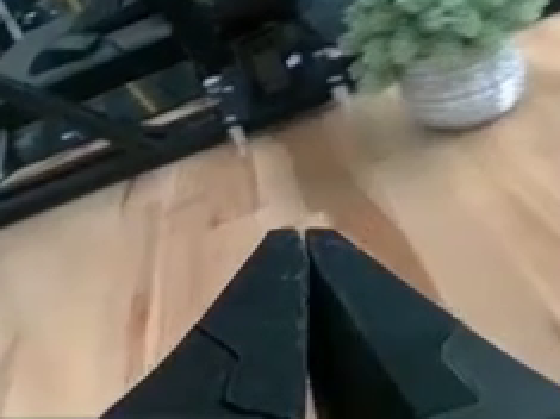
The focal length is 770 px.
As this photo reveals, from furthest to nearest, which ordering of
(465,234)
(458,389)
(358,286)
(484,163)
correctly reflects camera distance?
(484,163), (465,234), (358,286), (458,389)

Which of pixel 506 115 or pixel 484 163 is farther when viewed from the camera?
pixel 506 115

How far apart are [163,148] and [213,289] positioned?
0.275m

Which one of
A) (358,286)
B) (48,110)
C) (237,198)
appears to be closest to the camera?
(358,286)

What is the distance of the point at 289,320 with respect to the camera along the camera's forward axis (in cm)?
7.7

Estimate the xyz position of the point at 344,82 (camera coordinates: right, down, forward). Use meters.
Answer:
(0.061, -0.122, 0.737)

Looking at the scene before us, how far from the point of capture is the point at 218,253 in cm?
56.0

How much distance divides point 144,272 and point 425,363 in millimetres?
517

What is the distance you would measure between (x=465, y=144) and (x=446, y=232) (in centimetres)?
11.7

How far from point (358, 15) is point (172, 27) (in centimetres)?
57.4

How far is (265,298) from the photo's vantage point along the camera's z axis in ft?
0.271

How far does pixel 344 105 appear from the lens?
2.399 feet

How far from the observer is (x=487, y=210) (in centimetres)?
48.1

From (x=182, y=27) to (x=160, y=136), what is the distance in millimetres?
383

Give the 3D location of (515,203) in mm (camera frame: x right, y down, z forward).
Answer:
(142, -4, 477)

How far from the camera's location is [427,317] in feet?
0.259

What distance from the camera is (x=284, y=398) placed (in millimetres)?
64

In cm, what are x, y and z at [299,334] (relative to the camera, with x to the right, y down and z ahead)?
(0.2, 1.2, 7.5)

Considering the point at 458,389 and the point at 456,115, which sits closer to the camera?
the point at 458,389

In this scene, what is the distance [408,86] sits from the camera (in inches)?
22.91

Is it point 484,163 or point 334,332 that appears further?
point 484,163

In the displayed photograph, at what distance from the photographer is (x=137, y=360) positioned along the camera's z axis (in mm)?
474

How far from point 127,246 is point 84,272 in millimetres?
39
